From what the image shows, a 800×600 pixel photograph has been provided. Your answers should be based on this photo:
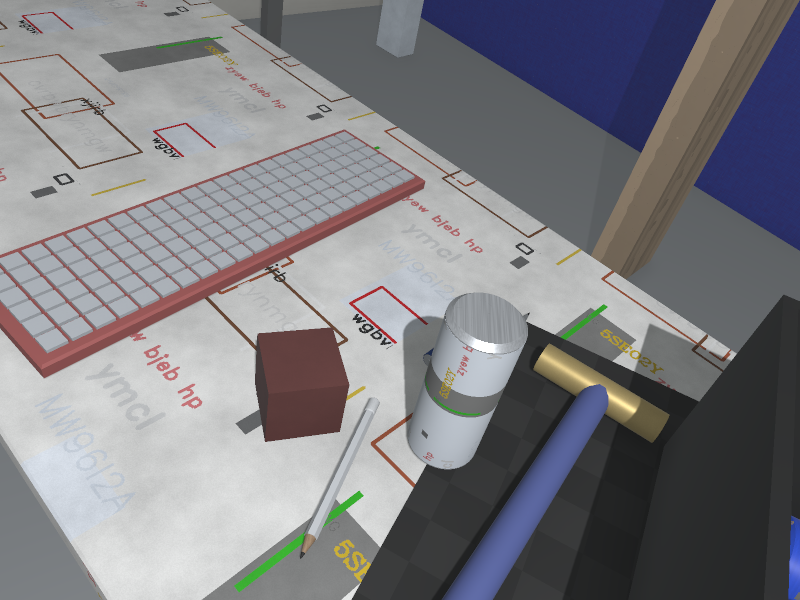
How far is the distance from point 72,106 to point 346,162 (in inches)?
12.49

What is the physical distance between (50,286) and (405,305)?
0.293 metres

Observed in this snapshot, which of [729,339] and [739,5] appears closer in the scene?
[739,5]

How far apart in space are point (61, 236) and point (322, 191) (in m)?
0.249

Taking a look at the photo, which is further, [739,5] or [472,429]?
[739,5]

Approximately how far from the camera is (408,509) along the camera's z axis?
17.73 inches

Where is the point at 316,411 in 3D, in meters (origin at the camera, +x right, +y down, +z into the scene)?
(-0.059, 0.078, 0.460)

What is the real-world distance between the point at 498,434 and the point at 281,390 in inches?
7.04

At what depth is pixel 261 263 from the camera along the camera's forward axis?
59.1 centimetres

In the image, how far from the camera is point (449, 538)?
44.0 centimetres

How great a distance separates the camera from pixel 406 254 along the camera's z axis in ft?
2.149

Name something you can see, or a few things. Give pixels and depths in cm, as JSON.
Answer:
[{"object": "pencil", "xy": [339, 476], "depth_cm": 45.0}, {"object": "keyboard", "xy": [186, 246], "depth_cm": 57.9}]

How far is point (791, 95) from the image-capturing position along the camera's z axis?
2.299 m

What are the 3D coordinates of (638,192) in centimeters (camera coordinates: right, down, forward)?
(67.2, -30.3, 184.9)

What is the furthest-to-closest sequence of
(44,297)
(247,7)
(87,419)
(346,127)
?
(247,7) → (346,127) → (44,297) → (87,419)

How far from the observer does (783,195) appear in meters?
2.430

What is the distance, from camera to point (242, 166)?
2.264 ft

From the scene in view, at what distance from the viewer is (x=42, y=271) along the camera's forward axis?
20.70 inches
